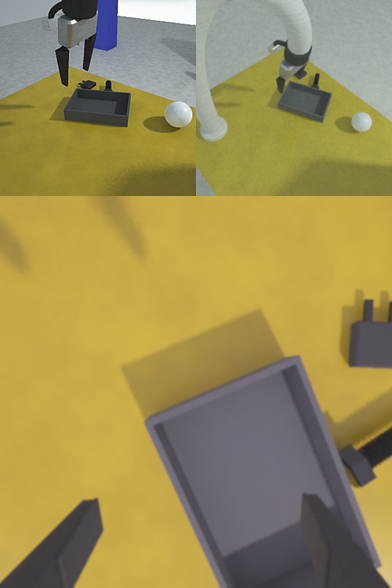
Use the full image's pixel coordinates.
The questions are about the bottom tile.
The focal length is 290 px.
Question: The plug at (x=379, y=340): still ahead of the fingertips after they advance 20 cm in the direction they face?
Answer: No.

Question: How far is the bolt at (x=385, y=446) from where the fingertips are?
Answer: The bolt at (x=385, y=446) lies roughly 17.8 cm from the fingertips.

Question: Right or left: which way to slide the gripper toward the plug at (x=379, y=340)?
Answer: To line up with the plug at (x=379, y=340), the gripper must shift right.

